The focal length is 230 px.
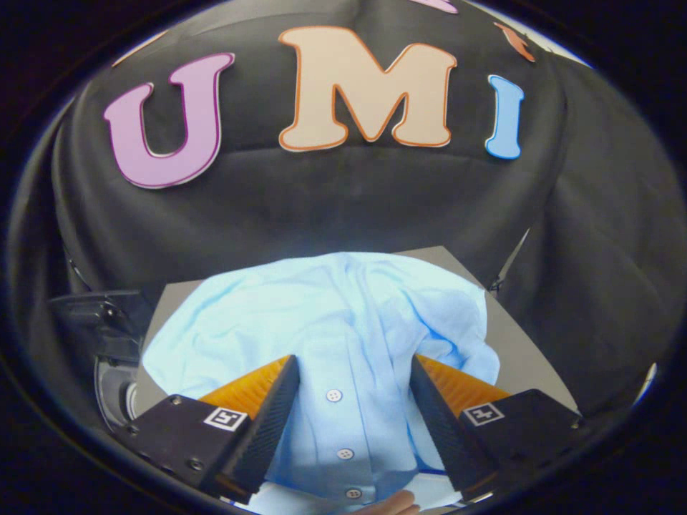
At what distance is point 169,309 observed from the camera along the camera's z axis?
0.671 ft

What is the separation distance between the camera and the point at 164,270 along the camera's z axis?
46.2cm

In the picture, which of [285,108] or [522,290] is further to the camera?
[522,290]

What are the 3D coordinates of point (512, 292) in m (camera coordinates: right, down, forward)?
(0.745, 0.169, 0.829)

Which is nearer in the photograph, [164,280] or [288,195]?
[288,195]

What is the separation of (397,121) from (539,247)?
768 mm

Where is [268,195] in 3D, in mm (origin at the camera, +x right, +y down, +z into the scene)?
(-142, -134, 411)

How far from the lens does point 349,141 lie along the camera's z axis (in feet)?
1.180

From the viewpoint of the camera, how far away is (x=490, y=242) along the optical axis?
2.029ft

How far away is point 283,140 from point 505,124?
1.640ft

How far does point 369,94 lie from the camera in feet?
0.967

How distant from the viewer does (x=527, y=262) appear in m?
0.736

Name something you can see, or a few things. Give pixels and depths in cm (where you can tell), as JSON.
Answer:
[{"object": "light blue button-up shirt", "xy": [321, 315]}, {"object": "dark washing machine", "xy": [103, 333]}, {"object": "grey board", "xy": [524, 351], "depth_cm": 15.0}]

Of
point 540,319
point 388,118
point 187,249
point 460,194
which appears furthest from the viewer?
point 540,319

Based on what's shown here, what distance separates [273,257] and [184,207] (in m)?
0.235

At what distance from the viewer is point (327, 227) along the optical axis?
1.600 ft

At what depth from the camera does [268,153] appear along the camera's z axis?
35.3 centimetres

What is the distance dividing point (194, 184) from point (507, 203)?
0.759m
